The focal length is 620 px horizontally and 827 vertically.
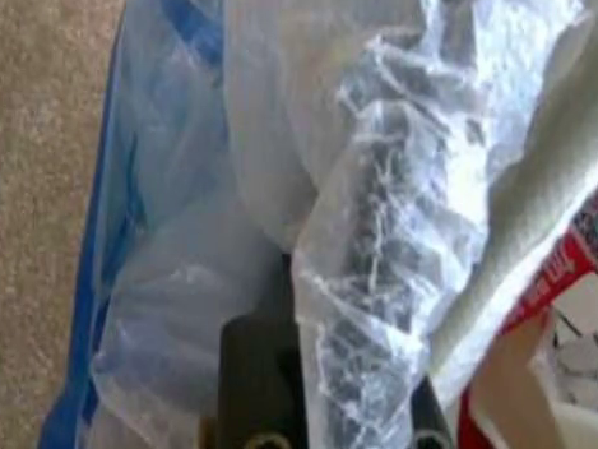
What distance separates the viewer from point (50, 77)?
1.010ft

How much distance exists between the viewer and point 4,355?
0.277m

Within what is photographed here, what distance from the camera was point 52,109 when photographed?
30.6cm

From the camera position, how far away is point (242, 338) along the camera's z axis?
0.123m
